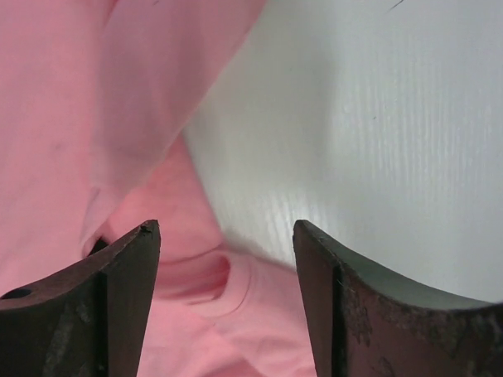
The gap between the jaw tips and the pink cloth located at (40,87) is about 152 mm.
